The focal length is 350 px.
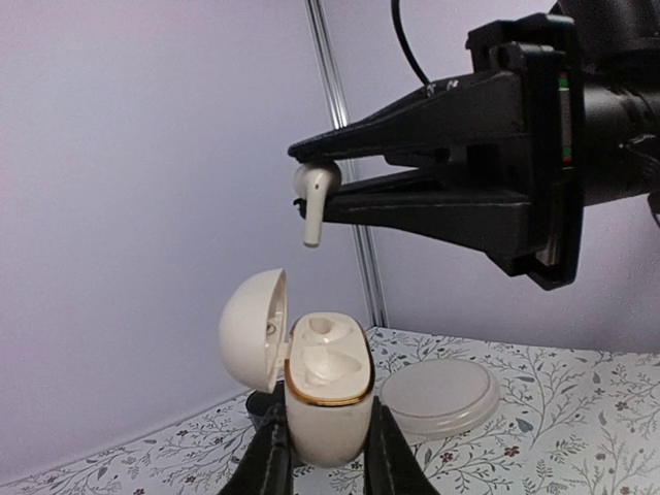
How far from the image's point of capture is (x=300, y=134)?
2.462ft

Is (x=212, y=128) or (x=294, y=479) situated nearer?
(x=294, y=479)

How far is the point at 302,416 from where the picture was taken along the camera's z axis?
0.07m

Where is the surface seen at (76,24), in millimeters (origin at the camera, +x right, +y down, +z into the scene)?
(-446, -390, 432)

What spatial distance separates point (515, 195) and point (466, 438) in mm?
376

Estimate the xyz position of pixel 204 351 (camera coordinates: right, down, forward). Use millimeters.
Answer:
(-219, 193, 583)

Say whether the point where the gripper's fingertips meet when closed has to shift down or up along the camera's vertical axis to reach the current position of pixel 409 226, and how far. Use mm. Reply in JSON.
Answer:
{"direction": "up", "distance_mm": 57}

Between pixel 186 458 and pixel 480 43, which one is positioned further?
pixel 186 458

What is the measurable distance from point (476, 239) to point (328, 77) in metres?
0.80

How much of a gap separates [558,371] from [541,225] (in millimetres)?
471

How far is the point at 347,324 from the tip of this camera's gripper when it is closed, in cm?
3.1

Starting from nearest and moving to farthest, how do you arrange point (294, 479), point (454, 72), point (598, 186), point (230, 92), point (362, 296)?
point (294, 479) < point (598, 186) < point (454, 72) < point (230, 92) < point (362, 296)

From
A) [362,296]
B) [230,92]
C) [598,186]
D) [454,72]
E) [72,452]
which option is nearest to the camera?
[598,186]

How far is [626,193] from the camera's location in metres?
0.11

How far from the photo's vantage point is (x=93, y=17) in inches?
17.69

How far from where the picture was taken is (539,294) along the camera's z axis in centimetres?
55.1

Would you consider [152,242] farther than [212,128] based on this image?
No

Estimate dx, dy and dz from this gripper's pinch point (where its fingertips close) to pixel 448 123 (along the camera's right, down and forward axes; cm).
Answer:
(3.6, -8.7, 0.3)

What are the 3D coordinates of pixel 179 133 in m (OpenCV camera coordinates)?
(-0.264, -0.196, 0.574)

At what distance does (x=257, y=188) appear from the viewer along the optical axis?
0.68 metres

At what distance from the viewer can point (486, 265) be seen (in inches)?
24.66

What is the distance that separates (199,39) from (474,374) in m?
0.77

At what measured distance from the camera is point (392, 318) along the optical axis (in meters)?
0.84

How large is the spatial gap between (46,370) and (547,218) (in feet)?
2.06

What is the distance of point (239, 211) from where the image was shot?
0.65m

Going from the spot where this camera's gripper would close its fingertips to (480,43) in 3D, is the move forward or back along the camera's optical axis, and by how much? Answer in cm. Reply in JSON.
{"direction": "forward", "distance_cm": 2.4}

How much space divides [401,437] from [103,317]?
55.6cm
